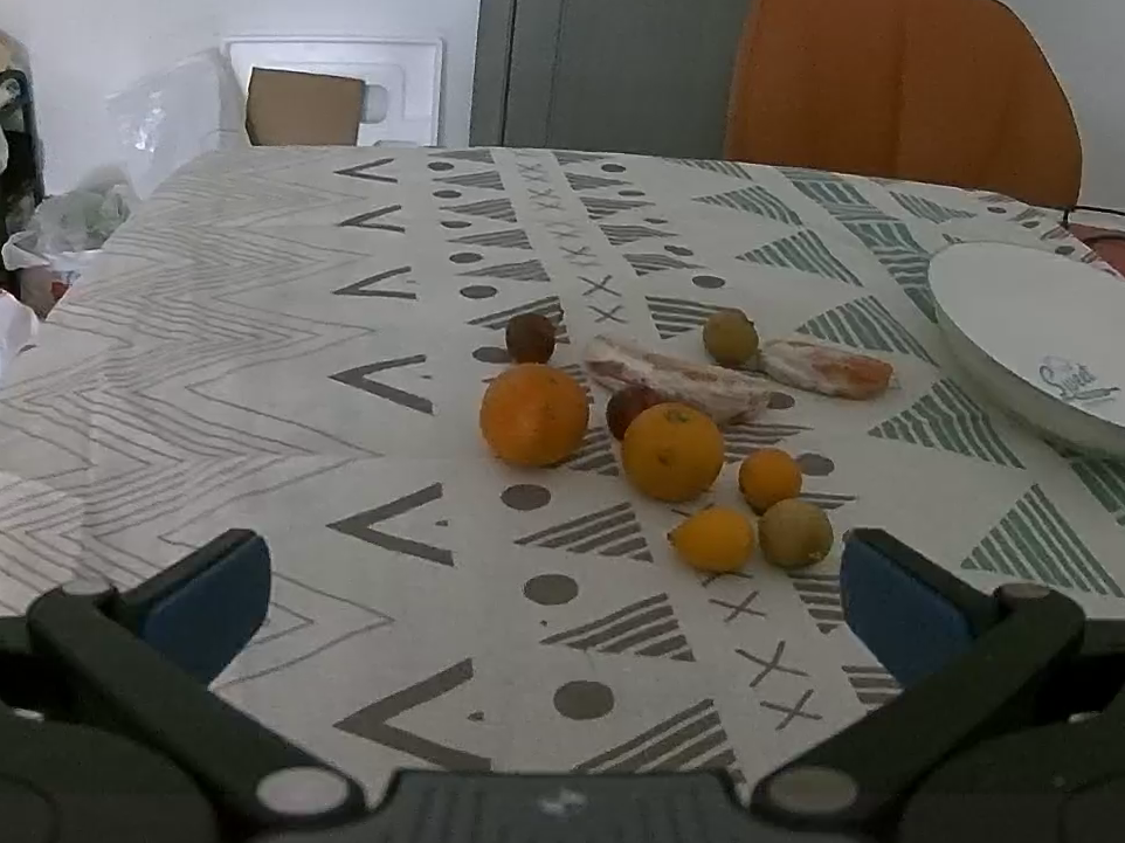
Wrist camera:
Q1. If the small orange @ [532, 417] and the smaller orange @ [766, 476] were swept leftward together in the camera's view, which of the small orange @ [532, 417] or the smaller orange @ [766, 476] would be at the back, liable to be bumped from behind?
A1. the smaller orange

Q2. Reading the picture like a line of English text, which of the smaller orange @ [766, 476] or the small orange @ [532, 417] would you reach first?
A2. the small orange

